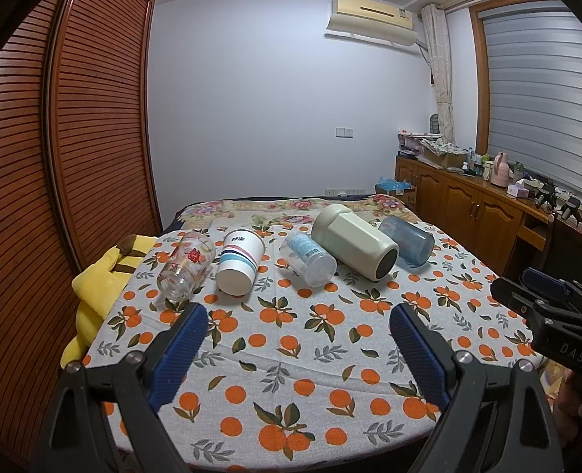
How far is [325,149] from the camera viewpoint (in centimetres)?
221.7

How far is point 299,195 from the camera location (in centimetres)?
239.3

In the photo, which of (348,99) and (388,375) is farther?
(348,99)

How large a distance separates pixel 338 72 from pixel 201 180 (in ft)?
5.450

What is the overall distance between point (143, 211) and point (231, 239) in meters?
1.005

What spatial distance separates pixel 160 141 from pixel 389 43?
2.467 meters

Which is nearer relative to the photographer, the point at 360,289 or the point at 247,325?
the point at 247,325

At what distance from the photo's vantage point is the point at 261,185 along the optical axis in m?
2.304

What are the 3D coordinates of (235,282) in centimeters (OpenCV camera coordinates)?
(-7.6, 6.3, 32.6)

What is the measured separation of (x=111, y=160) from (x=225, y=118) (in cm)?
142.2

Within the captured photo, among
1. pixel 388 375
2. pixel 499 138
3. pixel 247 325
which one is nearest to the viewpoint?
pixel 388 375

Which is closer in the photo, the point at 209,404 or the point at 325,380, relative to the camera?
the point at 209,404

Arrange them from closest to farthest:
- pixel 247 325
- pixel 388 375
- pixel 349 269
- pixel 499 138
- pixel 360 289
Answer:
pixel 388 375, pixel 247 325, pixel 360 289, pixel 349 269, pixel 499 138

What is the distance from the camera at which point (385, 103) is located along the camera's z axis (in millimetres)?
2052

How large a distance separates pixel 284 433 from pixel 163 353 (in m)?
0.162

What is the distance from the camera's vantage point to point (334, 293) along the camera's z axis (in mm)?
347

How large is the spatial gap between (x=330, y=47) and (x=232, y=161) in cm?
145.5

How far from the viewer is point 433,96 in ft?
6.602

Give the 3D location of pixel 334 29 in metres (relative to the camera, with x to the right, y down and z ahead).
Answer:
(0.376, -1.928, 1.648)

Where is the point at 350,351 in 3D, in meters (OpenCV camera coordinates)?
(0.066, 0.130, 0.250)

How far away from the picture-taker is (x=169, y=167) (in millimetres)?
2104

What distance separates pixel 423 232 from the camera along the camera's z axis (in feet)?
1.299

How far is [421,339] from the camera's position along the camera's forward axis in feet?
0.265
